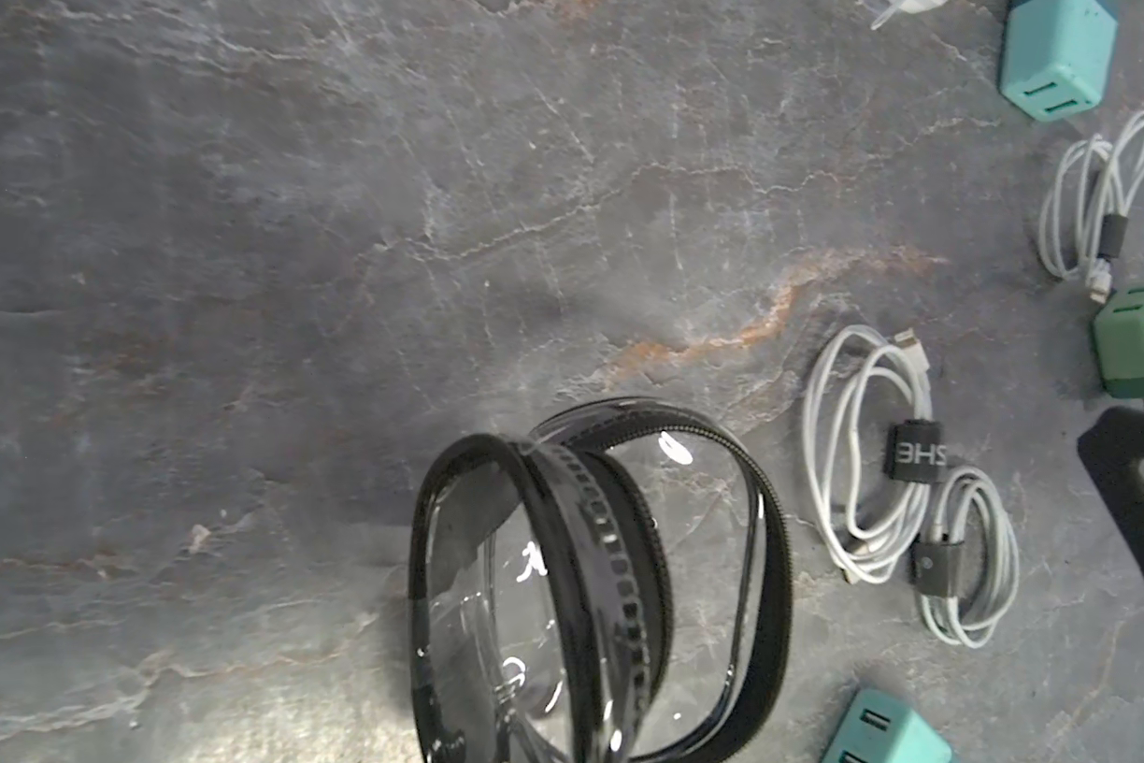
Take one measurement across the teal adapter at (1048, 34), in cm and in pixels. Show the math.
Physical size ≈ 4.5 cm
Endpoints: (1007, 27), (1113, 47)
Apparent size = sqrt((1113 - 1007)^2 + (47 - 27)^2) = 108 px
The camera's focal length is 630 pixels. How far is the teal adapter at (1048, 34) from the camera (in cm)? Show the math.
Depth = focal length * physical size / apparent size = 630 * 4.5 / 108 = 26.2 cm
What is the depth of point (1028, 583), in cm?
32.4
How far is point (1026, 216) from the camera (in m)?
0.299
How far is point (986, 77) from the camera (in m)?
0.275
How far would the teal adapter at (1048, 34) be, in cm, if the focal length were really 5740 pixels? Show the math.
Depth = focal length * physical size / apparent size = 5740 * 4.5 / 108 = 239.2 cm
